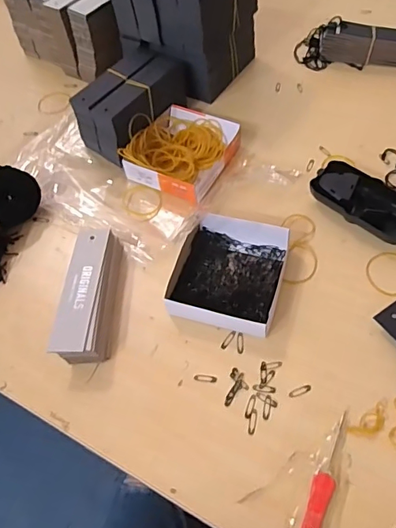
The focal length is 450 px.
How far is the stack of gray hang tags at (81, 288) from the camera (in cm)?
42.2
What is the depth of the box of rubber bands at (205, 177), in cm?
52.8
